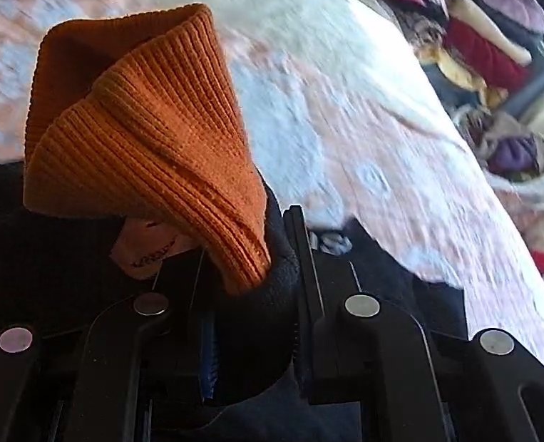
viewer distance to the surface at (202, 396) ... 74 millimeters
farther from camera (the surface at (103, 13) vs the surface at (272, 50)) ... The surface at (272, 50)
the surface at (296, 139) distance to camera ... 497 millimeters
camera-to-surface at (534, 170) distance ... 1512 millimeters
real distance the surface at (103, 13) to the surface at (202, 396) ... 458 millimeters
